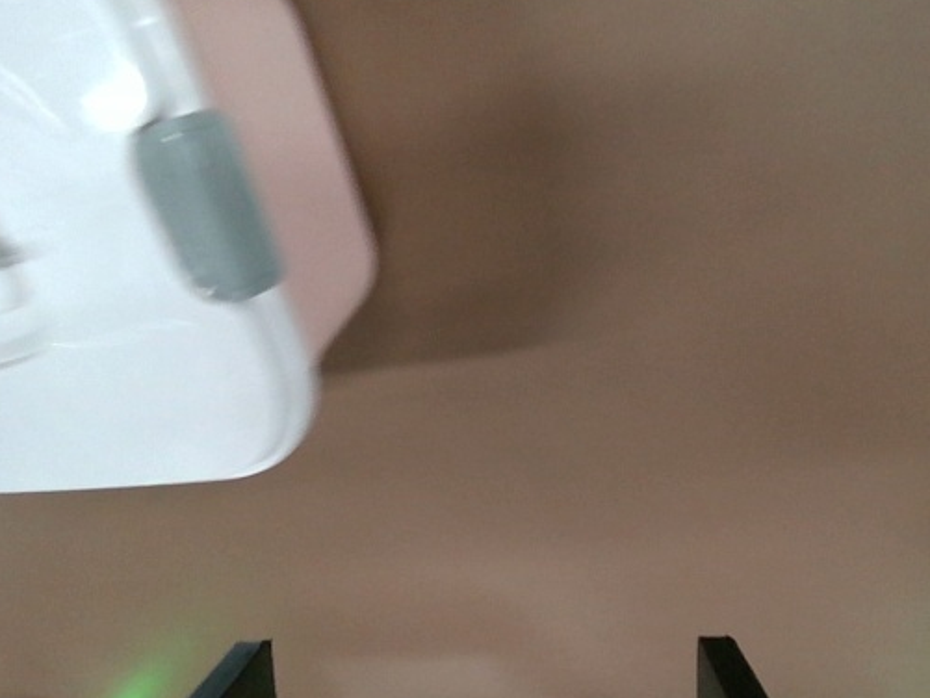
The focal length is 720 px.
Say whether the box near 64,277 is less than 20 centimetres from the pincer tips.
no
